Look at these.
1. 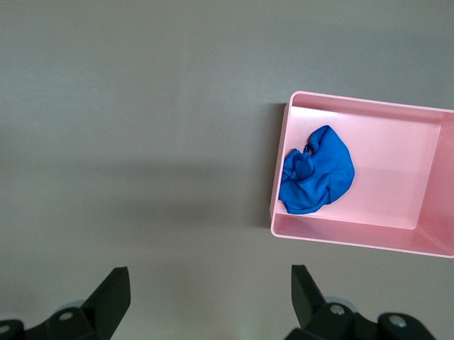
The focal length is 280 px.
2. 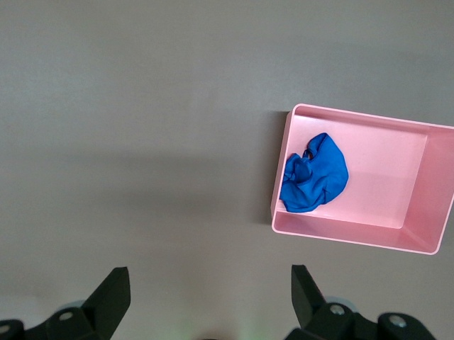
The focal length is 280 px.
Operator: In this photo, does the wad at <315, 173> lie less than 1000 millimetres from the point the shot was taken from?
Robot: yes
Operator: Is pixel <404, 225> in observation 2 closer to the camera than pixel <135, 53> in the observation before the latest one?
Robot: no
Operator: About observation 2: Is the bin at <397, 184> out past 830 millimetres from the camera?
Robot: no
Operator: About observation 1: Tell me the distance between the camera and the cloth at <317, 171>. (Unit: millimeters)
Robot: 520 millimetres
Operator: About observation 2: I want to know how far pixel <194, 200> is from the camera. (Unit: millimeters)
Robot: 622 millimetres
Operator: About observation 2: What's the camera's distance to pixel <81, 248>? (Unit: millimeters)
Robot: 652 millimetres
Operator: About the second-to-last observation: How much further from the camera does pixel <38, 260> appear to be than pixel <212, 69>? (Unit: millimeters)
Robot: 80 millimetres
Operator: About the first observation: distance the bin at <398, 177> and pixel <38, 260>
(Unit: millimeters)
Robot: 784 millimetres
